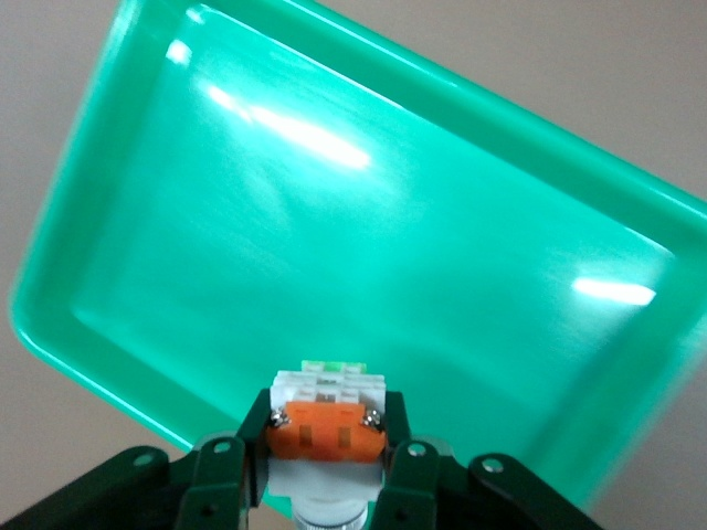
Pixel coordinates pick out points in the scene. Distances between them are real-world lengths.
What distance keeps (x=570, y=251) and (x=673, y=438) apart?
117 millimetres

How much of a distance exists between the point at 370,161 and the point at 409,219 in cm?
3.8

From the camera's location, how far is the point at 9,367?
0.956 feet

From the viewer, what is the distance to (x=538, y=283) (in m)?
0.231

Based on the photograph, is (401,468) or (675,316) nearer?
(401,468)

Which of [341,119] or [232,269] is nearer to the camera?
[341,119]

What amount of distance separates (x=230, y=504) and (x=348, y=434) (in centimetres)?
4.7

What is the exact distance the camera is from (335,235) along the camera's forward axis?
245mm

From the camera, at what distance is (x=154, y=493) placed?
105 millimetres

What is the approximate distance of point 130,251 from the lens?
267mm

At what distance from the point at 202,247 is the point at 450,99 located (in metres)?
0.163

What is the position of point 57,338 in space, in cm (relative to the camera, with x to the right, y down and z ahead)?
(-18.9, 4.3, 26.8)

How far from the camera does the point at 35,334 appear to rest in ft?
0.864

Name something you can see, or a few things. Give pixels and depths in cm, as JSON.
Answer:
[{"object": "white-grey button", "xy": [327, 414], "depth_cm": 12.9}]

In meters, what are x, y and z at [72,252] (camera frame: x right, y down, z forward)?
(-0.177, -0.011, 0.264)

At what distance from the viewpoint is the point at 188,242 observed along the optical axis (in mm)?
260

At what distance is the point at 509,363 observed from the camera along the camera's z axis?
23.9 centimetres

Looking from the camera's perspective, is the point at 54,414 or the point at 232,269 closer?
the point at 232,269
